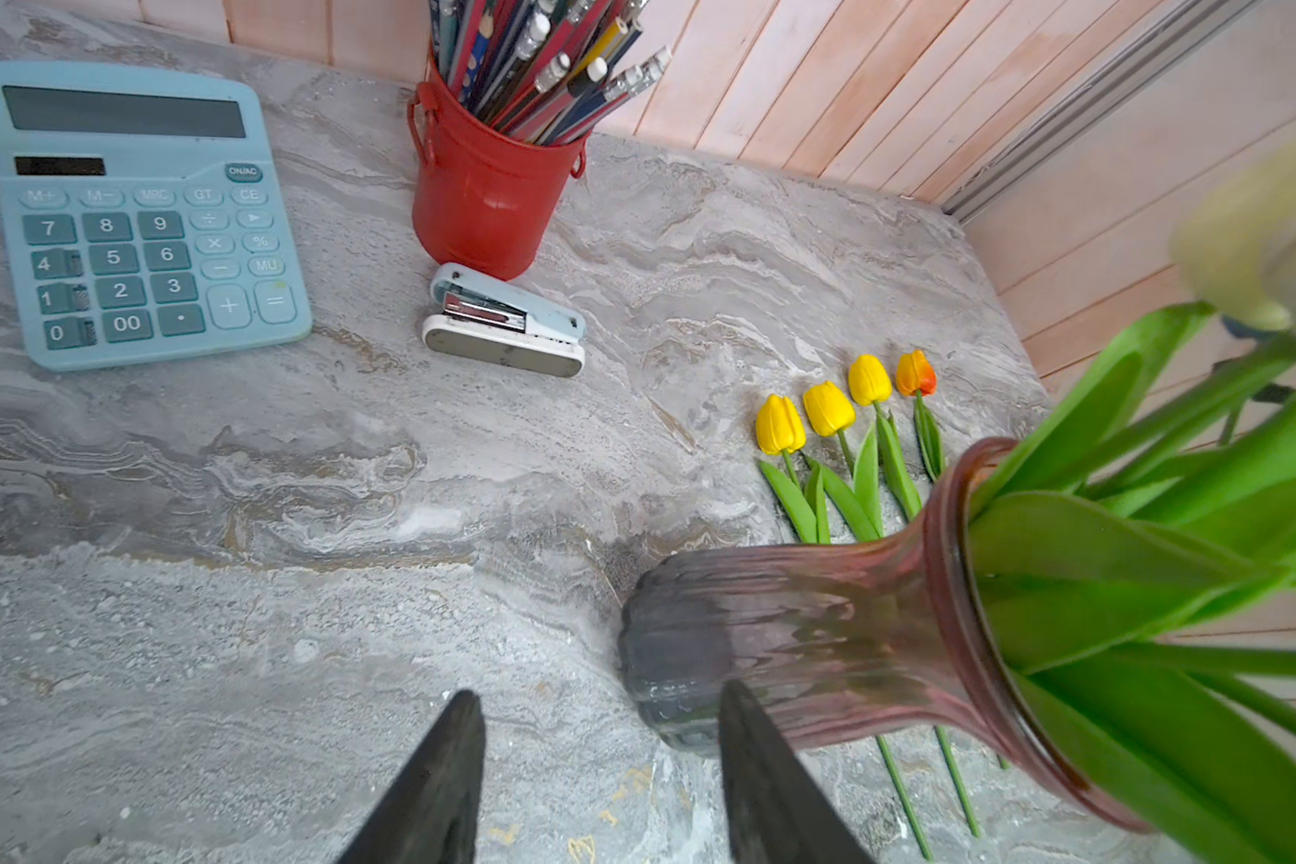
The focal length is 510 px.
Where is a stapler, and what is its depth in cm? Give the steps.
Position in the image: (496, 323)
Edges: (439, 306), (581, 338)
Apparent span = √((581 − 439)² + (338 − 306)²) = 146 px
Physical span ≈ 9.1 cm
Distance from the camera = focal length × physical span ÷ apparent span = 510 × 9.1 ÷ 146 = 31.8 cm
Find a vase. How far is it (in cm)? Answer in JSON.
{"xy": [853, 636], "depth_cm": 17.6}
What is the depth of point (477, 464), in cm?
30.9
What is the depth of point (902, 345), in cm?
54.7
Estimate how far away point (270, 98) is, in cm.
34.3
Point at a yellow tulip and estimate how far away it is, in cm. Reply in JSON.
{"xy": [776, 428], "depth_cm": 39.4}
